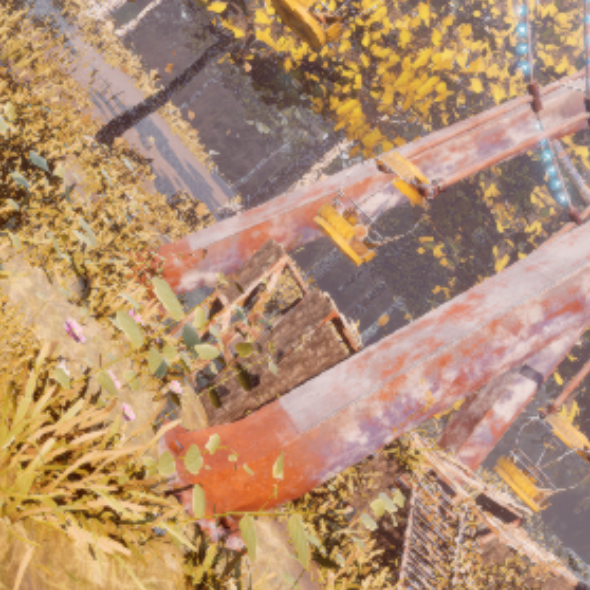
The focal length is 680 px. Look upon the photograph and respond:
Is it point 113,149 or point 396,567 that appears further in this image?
point 113,149

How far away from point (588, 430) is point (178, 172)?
31816mm

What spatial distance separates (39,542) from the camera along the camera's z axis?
7269mm

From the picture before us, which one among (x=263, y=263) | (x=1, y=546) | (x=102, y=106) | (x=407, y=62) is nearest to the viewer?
(x=1, y=546)

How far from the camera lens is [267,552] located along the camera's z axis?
14.4m

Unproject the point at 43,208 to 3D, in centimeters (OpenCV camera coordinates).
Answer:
(-588, -203, 1508)

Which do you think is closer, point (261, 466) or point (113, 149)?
point (261, 466)

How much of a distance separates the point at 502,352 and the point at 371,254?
3857 millimetres

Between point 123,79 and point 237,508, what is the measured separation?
43.8 metres

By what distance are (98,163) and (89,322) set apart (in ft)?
37.6

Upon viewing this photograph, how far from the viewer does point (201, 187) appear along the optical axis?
46.0 meters

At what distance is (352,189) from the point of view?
20.3 m

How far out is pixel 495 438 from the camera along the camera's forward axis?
27.3 metres

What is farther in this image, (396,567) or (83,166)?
(83,166)

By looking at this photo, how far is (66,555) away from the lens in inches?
324

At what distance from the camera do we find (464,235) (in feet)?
167

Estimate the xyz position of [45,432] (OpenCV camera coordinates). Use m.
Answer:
(-2.70, 1.41, 7.40)

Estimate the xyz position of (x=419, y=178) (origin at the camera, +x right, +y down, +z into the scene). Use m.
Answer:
(2.89, -2.88, 16.40)

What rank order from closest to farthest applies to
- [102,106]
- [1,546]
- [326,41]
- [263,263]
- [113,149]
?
[1,546]
[326,41]
[263,263]
[113,149]
[102,106]

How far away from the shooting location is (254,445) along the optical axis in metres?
13.3

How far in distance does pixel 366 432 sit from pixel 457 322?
2869 mm

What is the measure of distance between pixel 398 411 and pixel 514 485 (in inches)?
425

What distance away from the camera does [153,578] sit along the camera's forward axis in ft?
30.8
